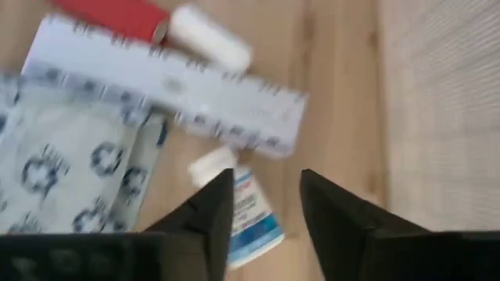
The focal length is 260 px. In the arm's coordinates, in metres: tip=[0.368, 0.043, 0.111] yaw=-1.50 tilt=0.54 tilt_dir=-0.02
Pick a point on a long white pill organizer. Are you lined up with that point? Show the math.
Long white pill organizer: pixel (173, 86)
Going straight down, the gripper lands at: (257, 184)
Gap right in the image ≈ -0.068 m
Gap up in the image ≈ 0.079 m
Image right, in the arm's axes = (cos(yaw), sin(yaw)) = (cos(-1.50), sin(-1.50)) = (0.071, -0.997)
Image up, in the arm's axes = (-sin(yaw), cos(yaw)) = (0.997, 0.071)
Move = gap right × image right + gap up × image up = -0.068 × (0.071, -0.997) + 0.079 × (0.997, 0.071) = (0.074, 0.073) m
Goal = tip + move = (0.368, 0.043) + (0.074, 0.073) = (0.442, 0.116) m
Distance to move = √(0.074² + 0.073²) = 0.104 m
Lined up (within 0.02 m)? 0.104 ≥ 0.02, so no
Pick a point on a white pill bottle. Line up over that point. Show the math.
White pill bottle: pixel (251, 220)
Going straight down, the gripper lands at: (257, 184)
Gap right in the image ≈ -0.005 m
Gap up in the image ≈ -0.025 m
Image right, in the arm's axes = (cos(yaw), sin(yaw)) = (cos(-1.50), sin(-1.50)) = (0.071, -0.997)
Image up, in the arm's axes = (-sin(yaw), cos(yaw)) = (0.997, 0.071)
Move = gap right × image right + gap up × image up = -0.005 × (0.071, -0.997) + (-0.025) × (0.997, 0.071) = (-0.025, 0.003) m
Goal = tip + move = (0.368, 0.043) + (-0.025, 0.003) = (0.343, 0.046) m
Distance to move = √((-0.025)² + 0.003²) = 0.025 m
Already lined up (within 0.02 m)? 0.025 ≥ 0.02, so no
